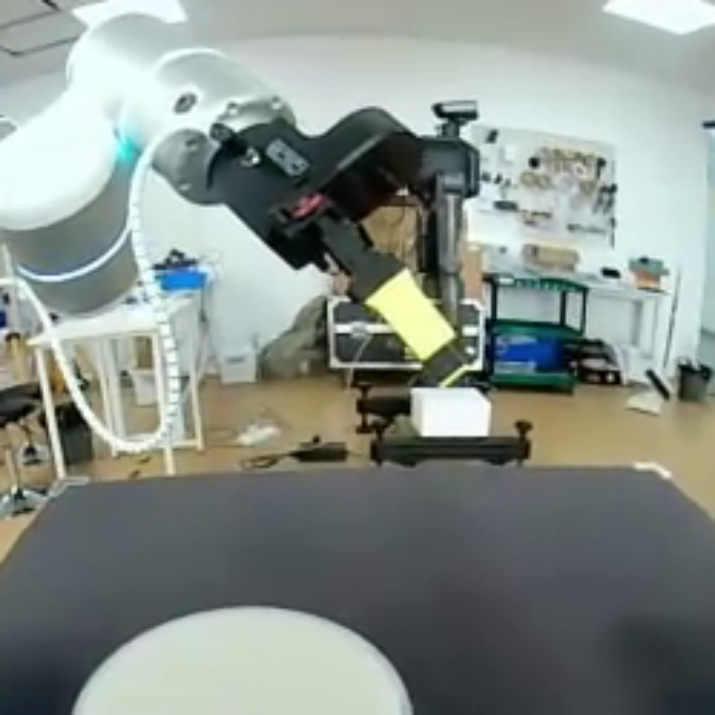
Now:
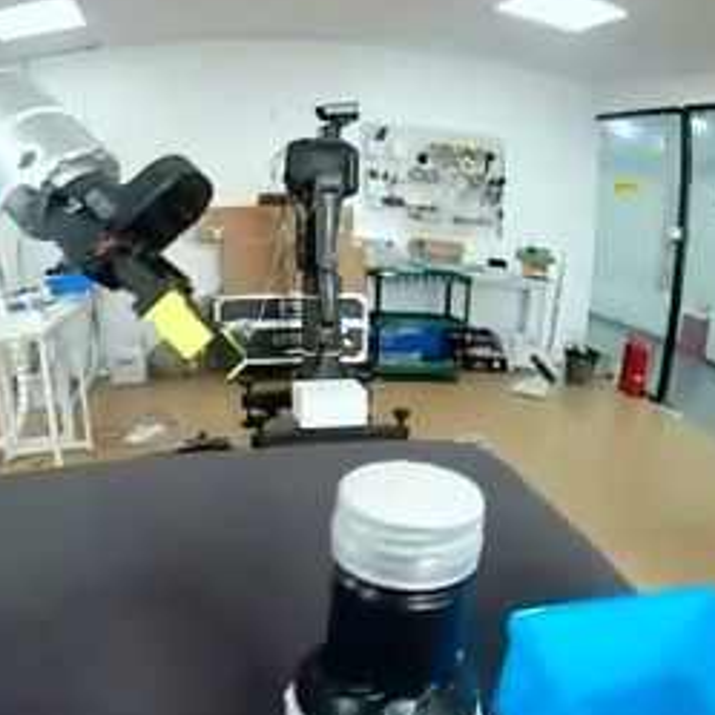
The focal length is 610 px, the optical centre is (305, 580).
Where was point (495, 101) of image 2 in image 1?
[603, 106]
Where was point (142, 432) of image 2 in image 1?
[254, 433]
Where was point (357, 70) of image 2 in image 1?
[466, 70]
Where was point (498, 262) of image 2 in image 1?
[611, 272]
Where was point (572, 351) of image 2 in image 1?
[686, 367]
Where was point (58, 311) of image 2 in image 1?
[169, 306]
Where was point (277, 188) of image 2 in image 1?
hidden
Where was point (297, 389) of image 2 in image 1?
[416, 395]
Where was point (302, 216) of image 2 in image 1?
[423, 217]
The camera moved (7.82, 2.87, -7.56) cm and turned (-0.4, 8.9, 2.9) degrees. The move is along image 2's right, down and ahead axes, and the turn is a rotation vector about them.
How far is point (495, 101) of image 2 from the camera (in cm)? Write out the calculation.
In image 1: (603, 106)
Lens distortion: too large to triangulate
Depth by eye ≈ 342.8 cm
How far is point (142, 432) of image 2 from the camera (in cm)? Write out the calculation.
In image 1: (254, 433)
Lens distortion: too large to triangulate
Depth by eye ≈ 298.4 cm
